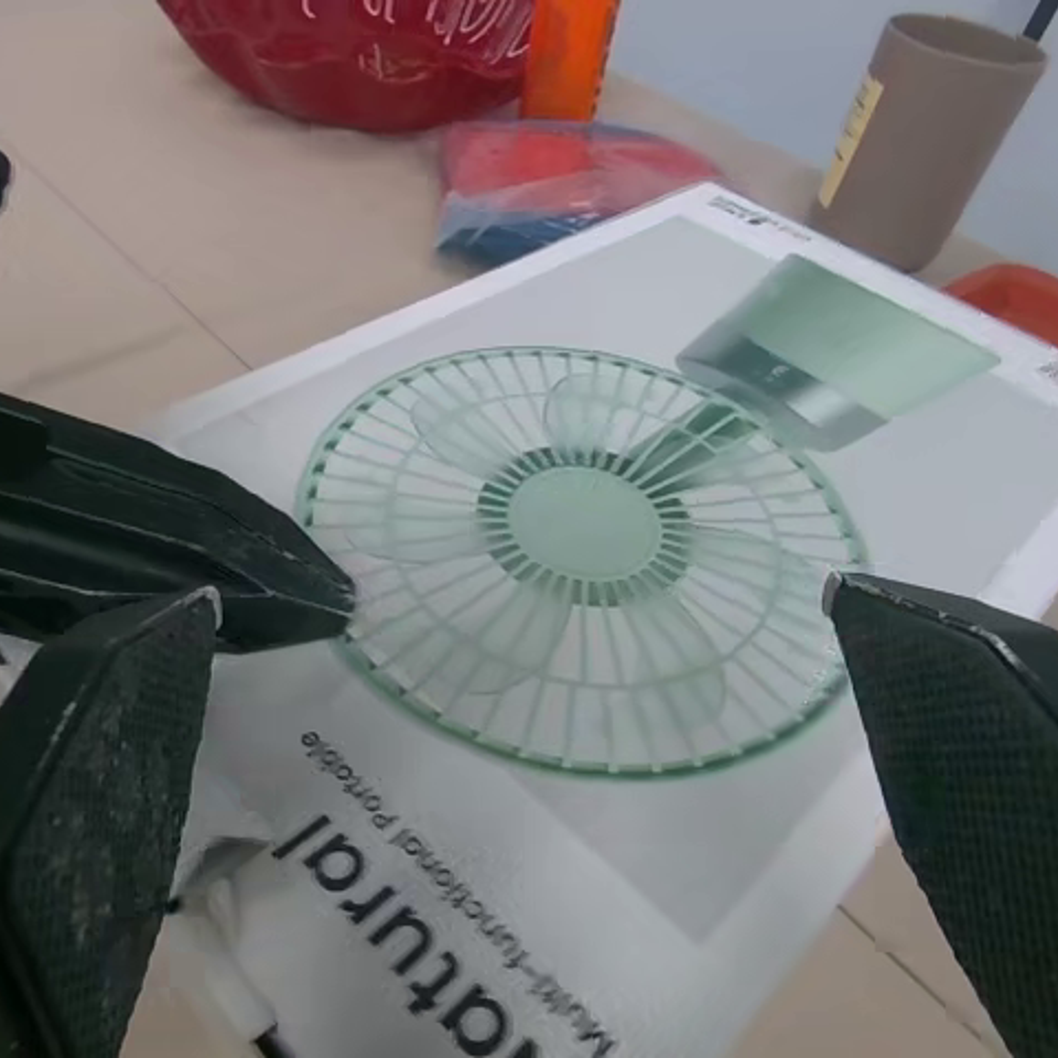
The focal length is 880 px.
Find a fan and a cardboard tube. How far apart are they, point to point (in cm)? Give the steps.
Fan: pixel (587, 549), depth ~ 16.9 cm
Cardboard tube: pixel (948, 82), depth ~ 36.4 cm
Gap in the image plane ~ 26.9 cm
Depth gap = 36.4 - 16.9 = 19.5 cm
Total distance = sqrt(gap in the image plane**2 + depth gap**2) = sqrt(26.9**2 + 19.5**2) = 33.2 cm
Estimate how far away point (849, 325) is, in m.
0.227
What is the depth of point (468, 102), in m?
0.430
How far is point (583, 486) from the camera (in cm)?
18.0
